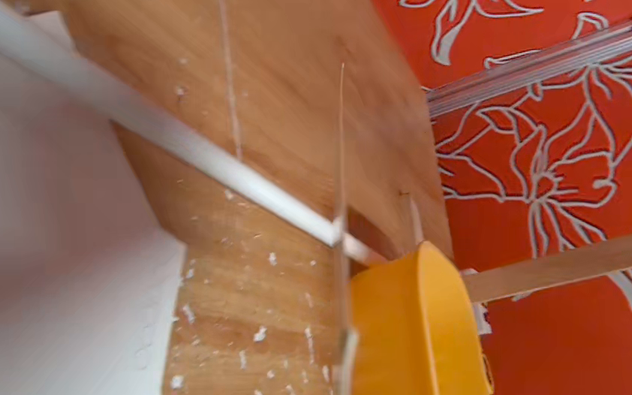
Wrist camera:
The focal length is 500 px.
I want to know how far pixel (475, 386) is from the camera.
Answer:
approx. 16.5 in
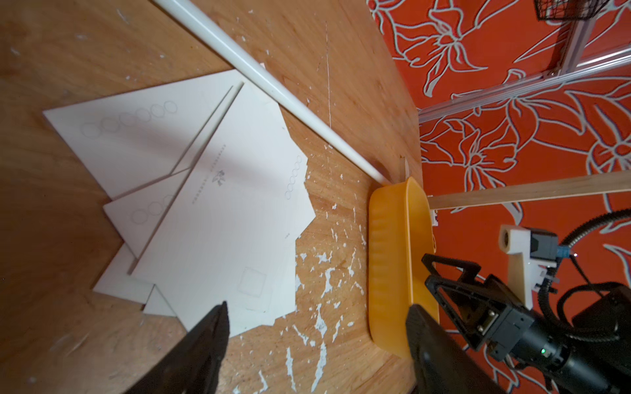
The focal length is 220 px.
I want to know how far pixel (221, 228) is from the camera.
Answer:
approx. 6.0 in
